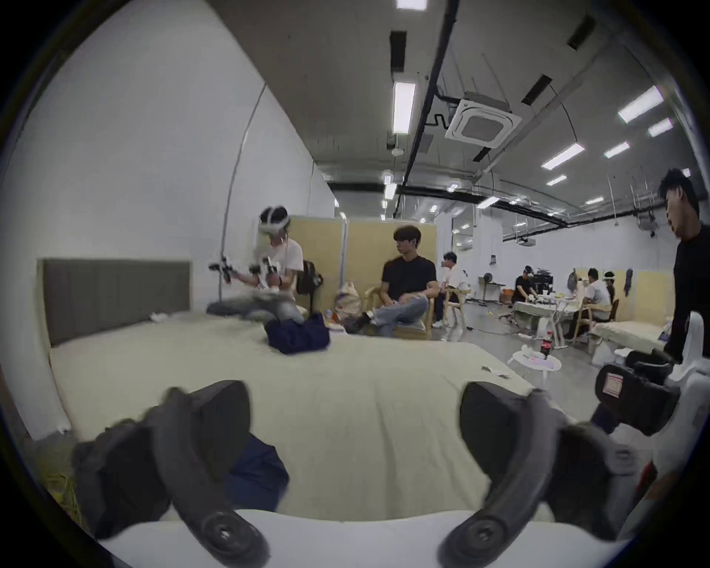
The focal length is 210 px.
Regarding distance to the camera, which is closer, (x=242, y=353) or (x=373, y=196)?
(x=242, y=353)

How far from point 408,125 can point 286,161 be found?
2143 millimetres

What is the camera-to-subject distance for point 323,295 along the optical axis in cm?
218.3

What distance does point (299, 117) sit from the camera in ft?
15.387

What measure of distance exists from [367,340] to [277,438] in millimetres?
801

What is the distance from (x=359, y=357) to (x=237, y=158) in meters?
2.110

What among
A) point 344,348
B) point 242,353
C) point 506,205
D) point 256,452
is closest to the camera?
point 256,452

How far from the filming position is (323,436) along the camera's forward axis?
0.387 meters

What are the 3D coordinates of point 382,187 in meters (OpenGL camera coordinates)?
(0.954, 3.314, -6.626)

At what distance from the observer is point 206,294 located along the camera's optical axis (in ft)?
4.960

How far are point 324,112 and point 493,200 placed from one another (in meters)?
5.873

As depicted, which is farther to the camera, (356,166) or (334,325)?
(356,166)

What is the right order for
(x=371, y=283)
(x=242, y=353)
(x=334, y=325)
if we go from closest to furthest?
(x=242, y=353), (x=334, y=325), (x=371, y=283)

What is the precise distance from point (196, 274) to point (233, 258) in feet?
1.732

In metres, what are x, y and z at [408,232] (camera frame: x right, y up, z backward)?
(0.439, 0.431, -1.666)

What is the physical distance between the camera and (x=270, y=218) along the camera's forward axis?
55.27 inches

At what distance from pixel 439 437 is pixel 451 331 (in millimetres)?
3065

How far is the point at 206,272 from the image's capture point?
149.8 centimetres

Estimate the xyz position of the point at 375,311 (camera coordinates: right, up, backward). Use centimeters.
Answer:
(15.0, -19.4, -149.2)

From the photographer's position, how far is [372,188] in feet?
21.906

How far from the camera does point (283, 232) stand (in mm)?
1514

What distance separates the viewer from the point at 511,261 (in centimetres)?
674.6

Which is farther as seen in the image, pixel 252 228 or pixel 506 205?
pixel 506 205
